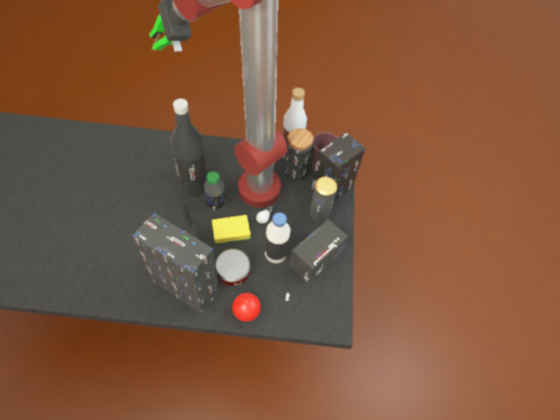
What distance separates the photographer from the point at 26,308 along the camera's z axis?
1.039 m

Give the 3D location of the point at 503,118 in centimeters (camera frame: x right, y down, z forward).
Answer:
(115.4, -47.2, 237.2)

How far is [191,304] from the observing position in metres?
1.049

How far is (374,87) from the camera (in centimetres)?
244.6

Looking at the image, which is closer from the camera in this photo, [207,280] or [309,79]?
[207,280]

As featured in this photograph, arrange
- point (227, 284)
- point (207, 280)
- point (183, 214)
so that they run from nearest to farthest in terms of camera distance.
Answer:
1. point (207, 280)
2. point (227, 284)
3. point (183, 214)

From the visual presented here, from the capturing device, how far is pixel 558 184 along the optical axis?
2157mm

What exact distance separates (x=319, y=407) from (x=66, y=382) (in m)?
0.865

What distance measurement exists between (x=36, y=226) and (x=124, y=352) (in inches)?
26.29

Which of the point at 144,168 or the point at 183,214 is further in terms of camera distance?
the point at 144,168

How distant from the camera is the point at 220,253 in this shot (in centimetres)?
110.5

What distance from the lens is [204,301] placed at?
3.358 feet

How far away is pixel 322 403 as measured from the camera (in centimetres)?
157.3

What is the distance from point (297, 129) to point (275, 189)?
0.168 metres

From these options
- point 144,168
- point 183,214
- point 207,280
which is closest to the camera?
point 207,280

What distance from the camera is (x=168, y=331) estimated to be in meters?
1.678

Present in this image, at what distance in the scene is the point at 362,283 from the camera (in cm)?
182.6

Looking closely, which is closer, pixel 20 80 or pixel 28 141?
pixel 28 141

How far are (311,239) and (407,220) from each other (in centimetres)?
103.1

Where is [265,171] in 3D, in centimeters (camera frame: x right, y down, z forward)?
(-3.5, -9.3, 112.8)

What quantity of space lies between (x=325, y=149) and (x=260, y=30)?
390mm

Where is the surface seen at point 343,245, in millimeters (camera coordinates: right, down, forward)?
(155, 86, 1121)

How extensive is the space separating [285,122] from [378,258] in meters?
0.899
